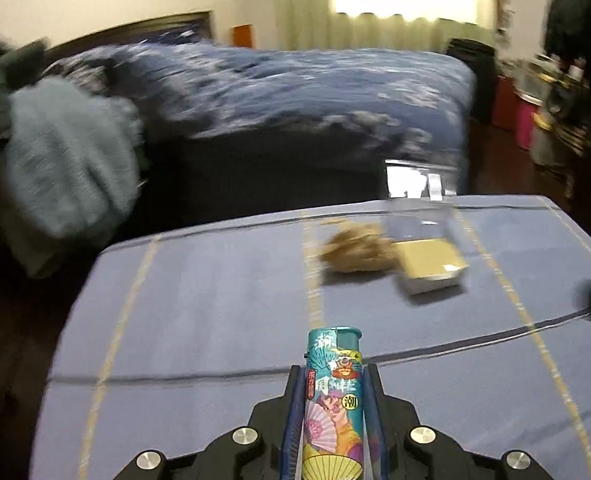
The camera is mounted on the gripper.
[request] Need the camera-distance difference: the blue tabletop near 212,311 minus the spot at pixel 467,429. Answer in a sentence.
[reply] It's 3.8 inches farther away.
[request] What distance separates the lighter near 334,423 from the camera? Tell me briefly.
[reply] Estimated at 3.6 inches.
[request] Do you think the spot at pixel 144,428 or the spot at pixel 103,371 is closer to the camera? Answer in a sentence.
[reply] The spot at pixel 144,428 is closer.
